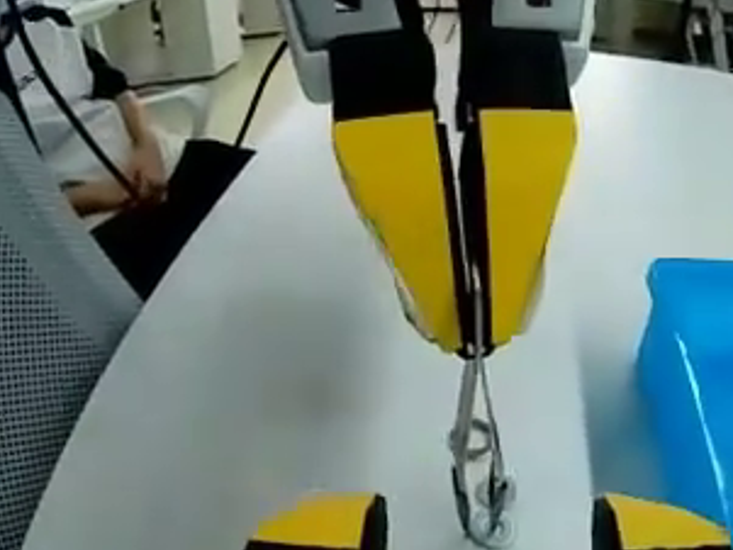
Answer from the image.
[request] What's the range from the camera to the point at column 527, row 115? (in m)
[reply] 0.097 m.
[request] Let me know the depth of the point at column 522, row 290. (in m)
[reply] 0.094 m.
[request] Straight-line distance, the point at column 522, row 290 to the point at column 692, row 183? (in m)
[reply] 0.328 m.
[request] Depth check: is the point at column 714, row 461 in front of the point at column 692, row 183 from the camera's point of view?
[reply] Yes.
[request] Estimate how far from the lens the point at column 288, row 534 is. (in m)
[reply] 0.093 m.
